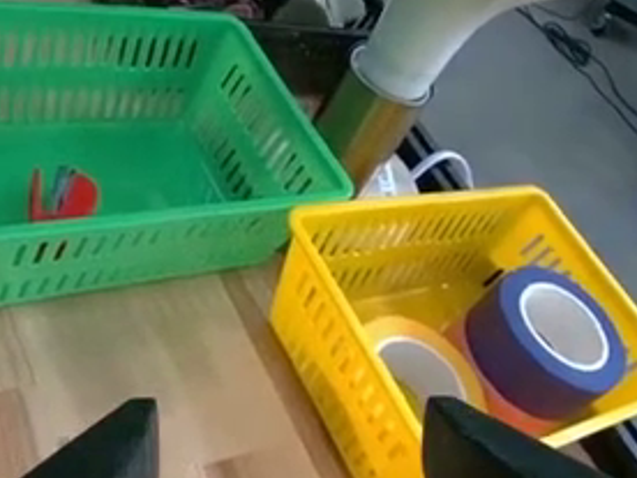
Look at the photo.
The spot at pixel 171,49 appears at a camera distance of 333 mm.
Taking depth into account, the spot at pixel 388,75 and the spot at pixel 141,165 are 114 mm apart.
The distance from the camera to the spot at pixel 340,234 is 296 mm.
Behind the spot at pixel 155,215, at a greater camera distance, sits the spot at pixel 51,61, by 61 mm.
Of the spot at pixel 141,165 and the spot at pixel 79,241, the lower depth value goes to the spot at pixel 79,241.
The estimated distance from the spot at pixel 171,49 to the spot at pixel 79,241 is 129 mm.
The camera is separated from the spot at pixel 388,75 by 313 mm.
